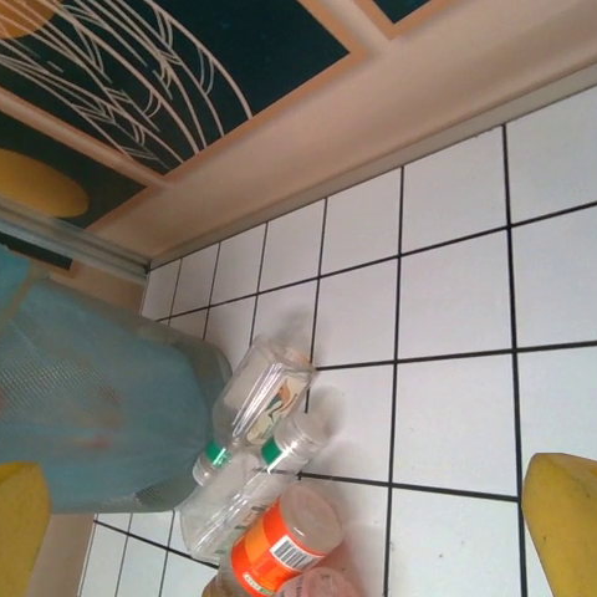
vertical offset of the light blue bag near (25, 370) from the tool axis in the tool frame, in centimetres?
Shift 15.4 cm down.

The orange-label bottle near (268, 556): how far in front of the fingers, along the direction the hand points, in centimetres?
Something like 18.4 cm.

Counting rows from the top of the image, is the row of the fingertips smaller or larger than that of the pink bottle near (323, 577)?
The row number is smaller for the fingertips.

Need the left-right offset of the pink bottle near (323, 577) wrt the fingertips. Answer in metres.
My estimate is 0.036 m to the right.

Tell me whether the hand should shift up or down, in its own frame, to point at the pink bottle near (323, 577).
It's down.

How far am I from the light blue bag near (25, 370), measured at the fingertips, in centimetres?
approx 36.8 cm

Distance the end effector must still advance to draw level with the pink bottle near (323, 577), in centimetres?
Estimated 16.4 cm.

